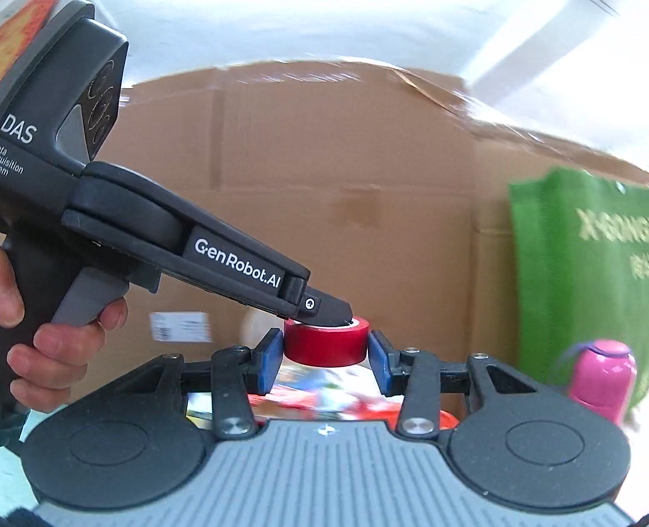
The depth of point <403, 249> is 0.384 meters.
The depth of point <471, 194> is 0.382 meters.
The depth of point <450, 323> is 0.395 meters.
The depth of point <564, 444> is 0.042 meters.
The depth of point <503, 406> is 0.060 meters.
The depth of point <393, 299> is 0.388 meters.
